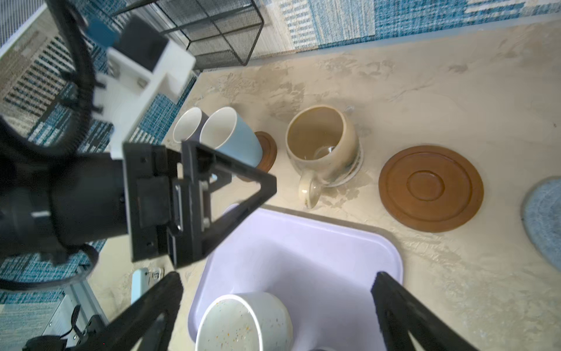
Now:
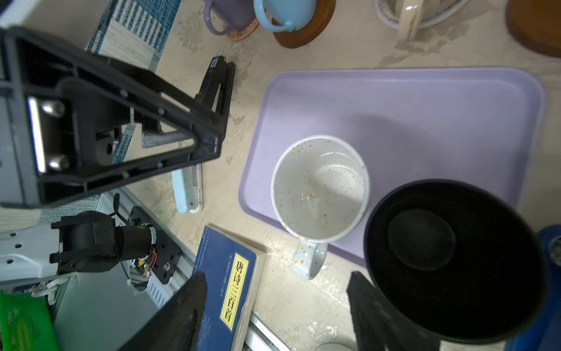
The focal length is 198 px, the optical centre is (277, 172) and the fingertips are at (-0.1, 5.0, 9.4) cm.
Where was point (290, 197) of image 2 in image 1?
[218, 341]
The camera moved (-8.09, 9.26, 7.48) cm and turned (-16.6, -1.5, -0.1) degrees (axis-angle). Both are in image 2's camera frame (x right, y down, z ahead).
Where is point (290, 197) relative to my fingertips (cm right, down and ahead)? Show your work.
In image 1: (218, 341)
Lens distortion: small, but non-square pixels can throw off triangulation
Depth by eye ≈ 22.2 cm
Right of the camera ≈ 1.5 cm
Down from the camera ≈ 2.6 cm
Offset = (right, down, depth) - fingertips = (1.5, 2.6, 22.2) - (-0.1, 5.0, 9.4) = (1.6, -2.4, 12.8) cm
Is that point where the fingertips would close? no
